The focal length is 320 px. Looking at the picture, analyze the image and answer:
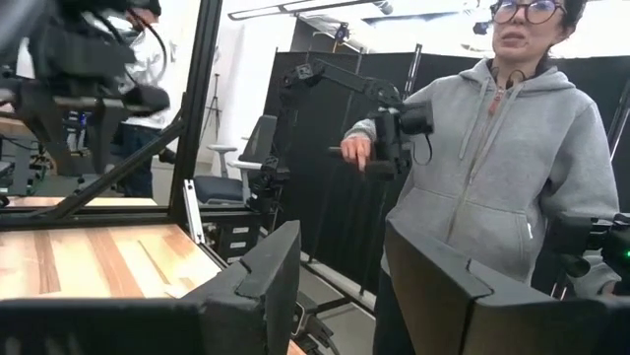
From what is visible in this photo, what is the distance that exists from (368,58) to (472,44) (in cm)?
183.2

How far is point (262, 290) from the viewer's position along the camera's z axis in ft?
0.20

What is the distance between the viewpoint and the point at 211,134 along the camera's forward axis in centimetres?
486.9

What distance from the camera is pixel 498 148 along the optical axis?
0.63 meters

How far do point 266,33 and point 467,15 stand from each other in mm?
2498

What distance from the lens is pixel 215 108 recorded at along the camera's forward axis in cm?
488.8

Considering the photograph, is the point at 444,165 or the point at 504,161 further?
the point at 444,165

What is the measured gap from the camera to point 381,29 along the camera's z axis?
3.71 metres

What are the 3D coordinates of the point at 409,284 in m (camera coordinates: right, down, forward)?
(0.025, 0.028, 0.087)

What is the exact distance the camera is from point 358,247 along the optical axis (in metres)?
2.27

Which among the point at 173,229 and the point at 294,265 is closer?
the point at 294,265

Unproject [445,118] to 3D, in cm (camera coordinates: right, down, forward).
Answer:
(28.4, -13.7, 70.5)

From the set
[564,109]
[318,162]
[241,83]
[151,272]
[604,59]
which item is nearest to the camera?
[151,272]

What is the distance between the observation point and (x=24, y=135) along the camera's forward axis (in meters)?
1.50

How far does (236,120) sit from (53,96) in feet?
14.56

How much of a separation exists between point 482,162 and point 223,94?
181.36 inches

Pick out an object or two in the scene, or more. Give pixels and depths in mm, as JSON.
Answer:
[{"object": "grey hoodie", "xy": [492, 157], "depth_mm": 636}]

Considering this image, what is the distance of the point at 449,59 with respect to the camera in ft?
6.21
